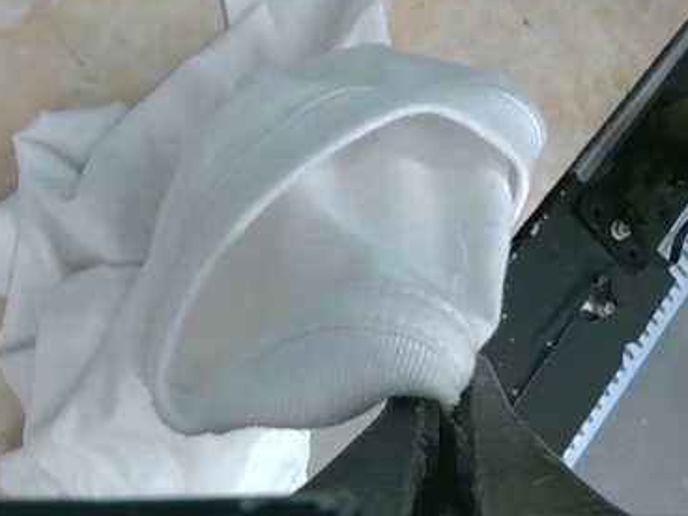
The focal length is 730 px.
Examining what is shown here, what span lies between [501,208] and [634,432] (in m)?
0.397

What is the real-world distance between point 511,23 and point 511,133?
33.5 cm

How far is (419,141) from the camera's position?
14.6 centimetres

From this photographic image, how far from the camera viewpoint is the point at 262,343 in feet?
0.406

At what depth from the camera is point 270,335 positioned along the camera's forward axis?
0.405 feet

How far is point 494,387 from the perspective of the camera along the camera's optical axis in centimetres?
12.3

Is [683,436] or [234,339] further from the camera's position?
[683,436]

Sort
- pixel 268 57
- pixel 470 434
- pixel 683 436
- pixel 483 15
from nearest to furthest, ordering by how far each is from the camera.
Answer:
pixel 470 434 < pixel 268 57 < pixel 483 15 < pixel 683 436

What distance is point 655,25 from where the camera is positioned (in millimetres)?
497

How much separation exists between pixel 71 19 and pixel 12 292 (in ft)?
0.428

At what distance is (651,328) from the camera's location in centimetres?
48.6

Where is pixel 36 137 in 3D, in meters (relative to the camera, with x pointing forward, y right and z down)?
(0.325, -0.126, -0.050)

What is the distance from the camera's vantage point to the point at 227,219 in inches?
5.51

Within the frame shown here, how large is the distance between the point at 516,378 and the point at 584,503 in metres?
0.385

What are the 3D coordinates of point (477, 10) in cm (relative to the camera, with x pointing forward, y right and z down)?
(44.5, 8.2, -15.2)

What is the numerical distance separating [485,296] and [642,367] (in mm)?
403

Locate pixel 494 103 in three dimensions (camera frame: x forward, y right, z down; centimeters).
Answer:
(15.0, 3.1, -3.2)

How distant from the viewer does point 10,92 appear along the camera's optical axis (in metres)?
0.356

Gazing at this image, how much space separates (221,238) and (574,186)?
1.231 feet

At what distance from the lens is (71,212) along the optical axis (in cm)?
32.1

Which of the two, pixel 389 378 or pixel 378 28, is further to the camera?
pixel 378 28

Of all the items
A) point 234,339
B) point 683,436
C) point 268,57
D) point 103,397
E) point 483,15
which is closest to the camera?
point 234,339

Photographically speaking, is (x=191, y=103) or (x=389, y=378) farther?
(x=191, y=103)
